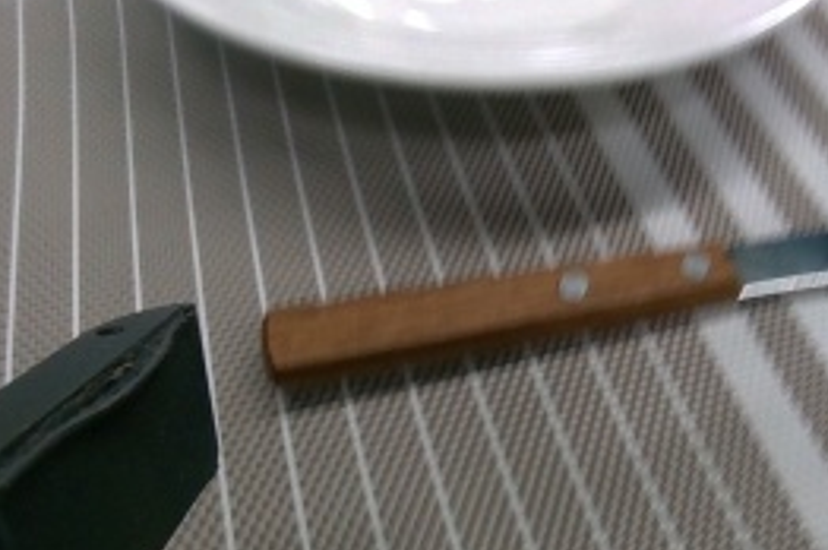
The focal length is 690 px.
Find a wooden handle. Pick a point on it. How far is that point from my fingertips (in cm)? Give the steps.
Where the fingertips would meet: pixel (567, 350), depth ≈ 11.2 cm
Wooden handle: pixel (377, 330), depth ≈ 13.2 cm
Ahead = object depth − fingertip depth = 13.2 − 11.2 = 2.0 cm
Right of the fingertips ≈ -3.5 cm
Down from the fingertips ≈ -0.4 cm
Straight-line distance = √(ahead² + right² + down²) = √(2.0² + (-3.5)² + (-0.4)²) = 4.1 cm
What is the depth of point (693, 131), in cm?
18.1
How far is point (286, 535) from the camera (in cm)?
12.3
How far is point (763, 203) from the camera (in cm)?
16.9
